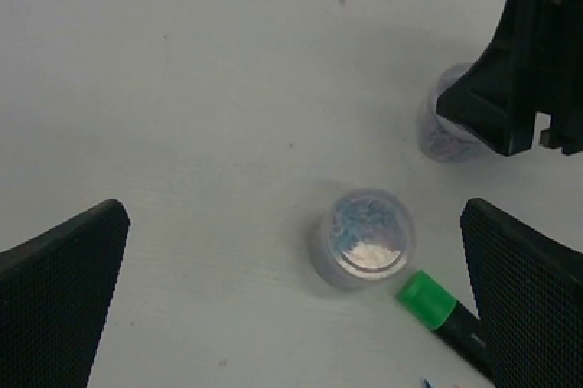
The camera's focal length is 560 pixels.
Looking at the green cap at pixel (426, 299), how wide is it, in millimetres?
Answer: 34
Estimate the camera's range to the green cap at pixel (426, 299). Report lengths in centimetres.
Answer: 37.4
